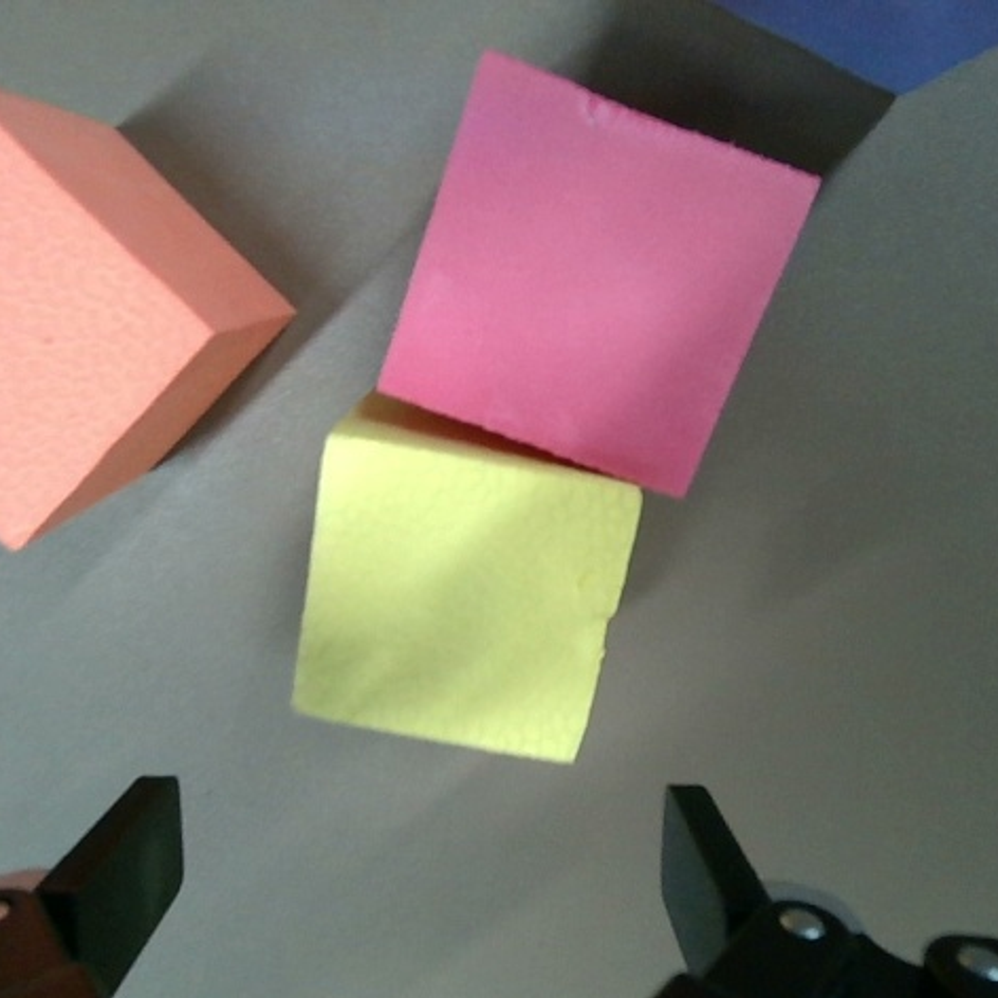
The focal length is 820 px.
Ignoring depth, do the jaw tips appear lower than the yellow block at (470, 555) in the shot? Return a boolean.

True

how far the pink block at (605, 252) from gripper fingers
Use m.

~0.115 m

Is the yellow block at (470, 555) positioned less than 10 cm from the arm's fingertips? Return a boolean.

True

